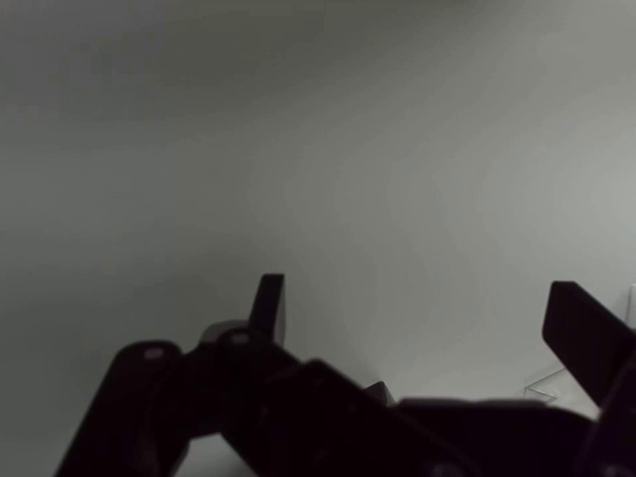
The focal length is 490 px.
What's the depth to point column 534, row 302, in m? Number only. 0.47
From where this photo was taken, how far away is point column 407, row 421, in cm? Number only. 8
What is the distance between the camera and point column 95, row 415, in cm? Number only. 9
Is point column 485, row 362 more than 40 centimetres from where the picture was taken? yes
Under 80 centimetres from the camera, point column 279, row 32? yes
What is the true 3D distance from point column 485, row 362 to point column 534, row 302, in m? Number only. 0.08
